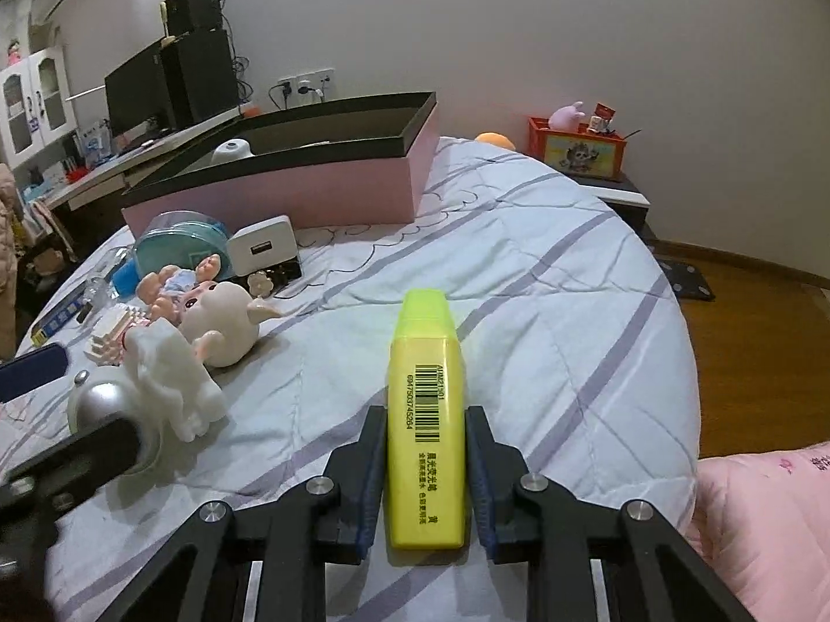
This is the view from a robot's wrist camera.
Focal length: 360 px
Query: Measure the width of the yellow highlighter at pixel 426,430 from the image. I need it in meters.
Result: 0.024 meters wide.
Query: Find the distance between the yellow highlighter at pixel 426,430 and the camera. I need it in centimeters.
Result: It's roughly 10.4 centimeters from the lens.
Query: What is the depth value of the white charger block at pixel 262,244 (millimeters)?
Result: 183 millimeters.
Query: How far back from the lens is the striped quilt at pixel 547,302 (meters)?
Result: Estimated at 0.160 meters.
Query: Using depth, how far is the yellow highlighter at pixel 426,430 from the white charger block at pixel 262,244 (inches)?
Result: Best guess: 5.6 inches.
